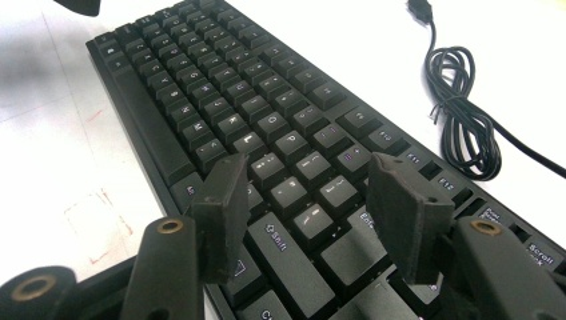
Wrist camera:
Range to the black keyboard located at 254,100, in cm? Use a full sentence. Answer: Relative to the camera, the black keyboard located at 254,100 sits at a depth of 17.9 cm.
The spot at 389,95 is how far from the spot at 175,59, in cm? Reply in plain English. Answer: Straight-line distance, the spot at 175,59 to the spot at 389,95: 15.9 cm.
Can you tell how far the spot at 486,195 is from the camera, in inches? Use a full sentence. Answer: The camera is separated from the spot at 486,195 by 5.1 in.
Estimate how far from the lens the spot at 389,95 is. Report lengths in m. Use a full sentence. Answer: The spot at 389,95 appears at a camera distance of 0.206 m.
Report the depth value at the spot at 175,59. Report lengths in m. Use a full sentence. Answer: From where the picture was taken, the spot at 175,59 is about 0.216 m away.
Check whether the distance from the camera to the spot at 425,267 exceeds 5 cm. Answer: Yes.
